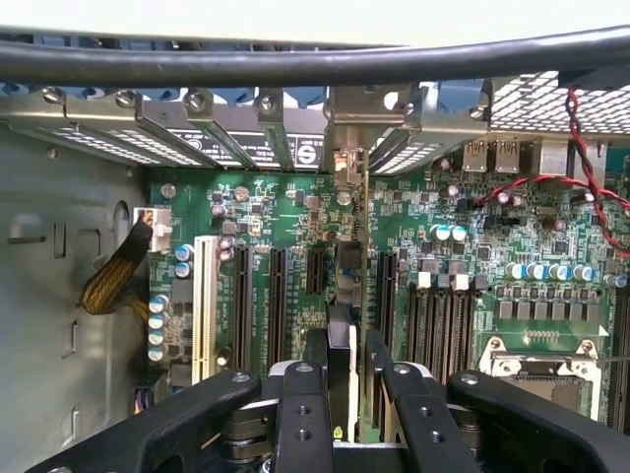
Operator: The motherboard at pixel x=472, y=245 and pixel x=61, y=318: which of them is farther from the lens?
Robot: motherboard at pixel x=472, y=245
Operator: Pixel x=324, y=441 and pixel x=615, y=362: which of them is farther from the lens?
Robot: pixel x=615, y=362
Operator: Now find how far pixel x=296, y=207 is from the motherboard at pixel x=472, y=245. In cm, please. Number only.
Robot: 10.5
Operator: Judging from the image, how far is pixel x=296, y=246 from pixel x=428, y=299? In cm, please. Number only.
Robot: 8.1
